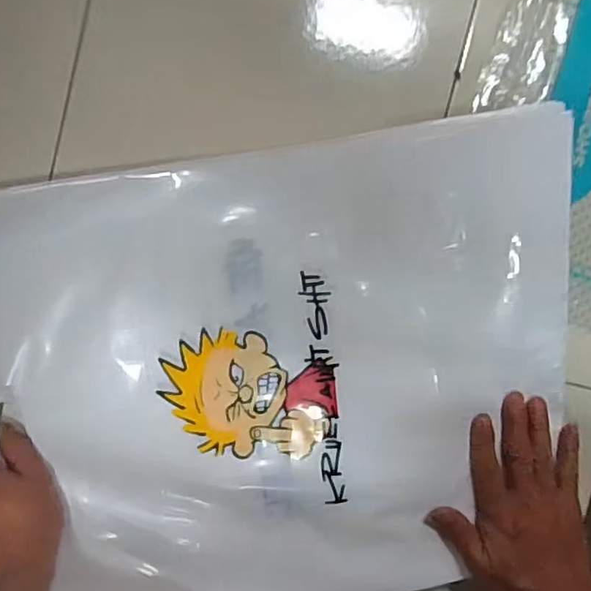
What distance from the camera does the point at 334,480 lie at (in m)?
0.444

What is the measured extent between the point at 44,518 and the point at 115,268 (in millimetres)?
200

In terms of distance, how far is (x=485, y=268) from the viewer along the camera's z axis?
1.497ft

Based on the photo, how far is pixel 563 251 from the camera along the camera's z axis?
0.455 meters

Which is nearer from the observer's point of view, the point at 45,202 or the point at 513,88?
the point at 45,202

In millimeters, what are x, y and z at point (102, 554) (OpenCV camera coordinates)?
(-157, 211, 436)

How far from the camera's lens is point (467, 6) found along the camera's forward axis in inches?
20.38

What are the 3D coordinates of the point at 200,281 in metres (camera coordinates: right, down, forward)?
(-0.075, -0.007, 0.454)

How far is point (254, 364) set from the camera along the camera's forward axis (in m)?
0.450

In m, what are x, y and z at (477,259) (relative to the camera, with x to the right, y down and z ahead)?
(0.135, -0.022, 0.456)

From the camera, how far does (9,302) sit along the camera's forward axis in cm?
44.5

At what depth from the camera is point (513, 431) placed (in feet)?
1.549

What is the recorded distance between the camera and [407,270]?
1.493ft

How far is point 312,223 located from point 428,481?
8.79 inches

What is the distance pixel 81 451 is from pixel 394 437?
0.821ft

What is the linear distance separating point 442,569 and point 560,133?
0.340 m

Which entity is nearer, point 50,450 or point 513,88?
point 50,450

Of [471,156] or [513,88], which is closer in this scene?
[471,156]

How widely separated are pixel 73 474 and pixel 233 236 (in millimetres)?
227

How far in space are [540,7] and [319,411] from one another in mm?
369

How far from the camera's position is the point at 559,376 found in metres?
0.477
